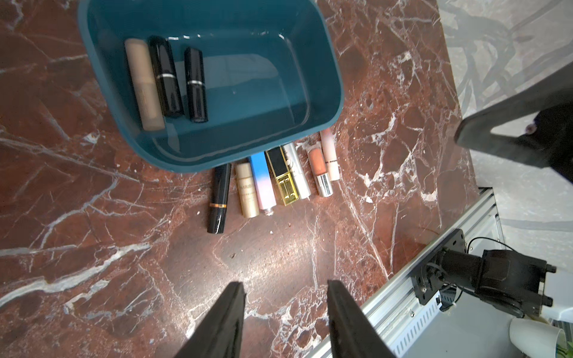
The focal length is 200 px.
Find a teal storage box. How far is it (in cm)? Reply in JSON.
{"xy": [336, 102], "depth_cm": 27.0}
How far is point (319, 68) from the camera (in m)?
0.284
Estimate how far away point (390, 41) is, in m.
0.414
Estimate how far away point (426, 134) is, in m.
0.455
